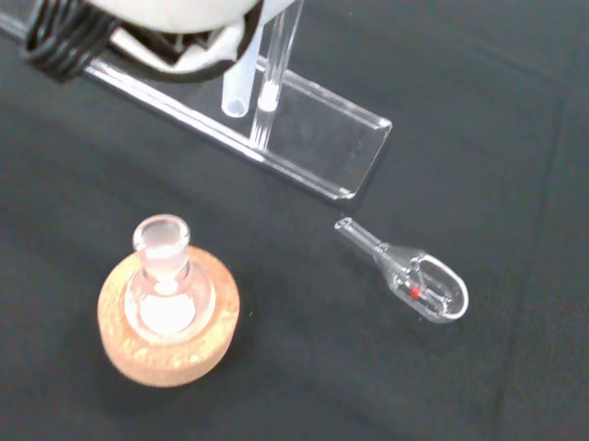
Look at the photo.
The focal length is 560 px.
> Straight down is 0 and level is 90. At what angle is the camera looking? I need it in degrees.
36
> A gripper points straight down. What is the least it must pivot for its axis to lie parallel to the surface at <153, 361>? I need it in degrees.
77
